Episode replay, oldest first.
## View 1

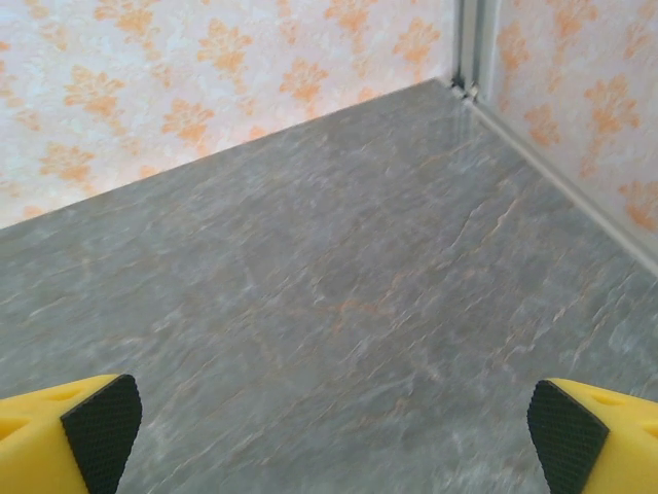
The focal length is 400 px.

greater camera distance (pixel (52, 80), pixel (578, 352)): Pixel (52, 80).
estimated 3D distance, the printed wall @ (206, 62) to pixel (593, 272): 409 mm.
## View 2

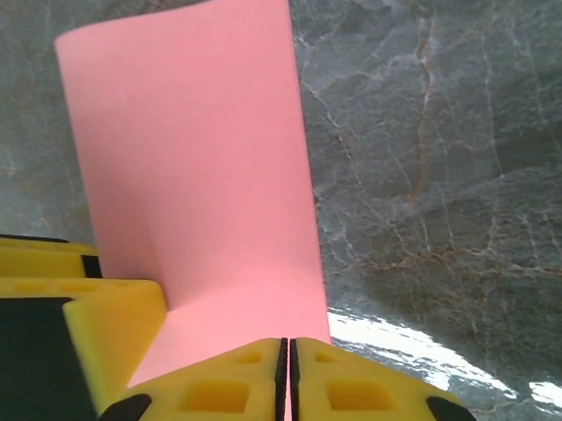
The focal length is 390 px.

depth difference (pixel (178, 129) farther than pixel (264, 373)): 58 mm.
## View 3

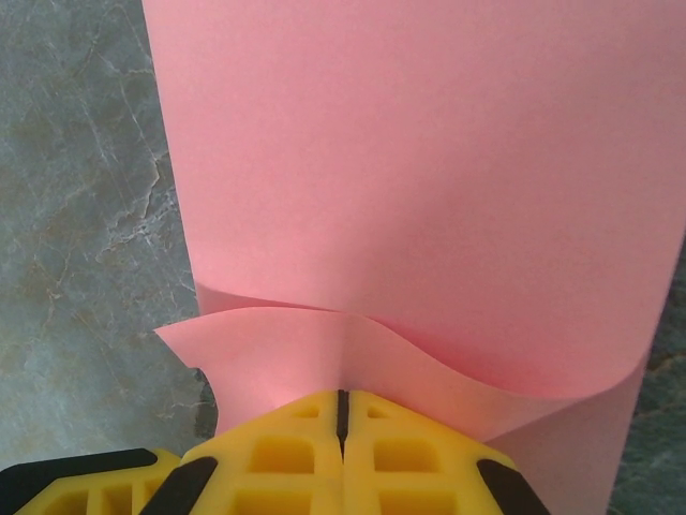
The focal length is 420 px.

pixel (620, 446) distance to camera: 65 mm.
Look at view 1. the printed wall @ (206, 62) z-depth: 423 mm.
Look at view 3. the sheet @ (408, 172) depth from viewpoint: 70 mm.
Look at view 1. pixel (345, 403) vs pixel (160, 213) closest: Pixel (345, 403).
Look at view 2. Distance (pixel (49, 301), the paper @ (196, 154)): 60 mm.
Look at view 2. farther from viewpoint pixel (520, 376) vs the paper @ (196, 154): The paper @ (196, 154).
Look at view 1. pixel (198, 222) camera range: 399 mm.
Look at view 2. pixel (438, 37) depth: 85 mm.
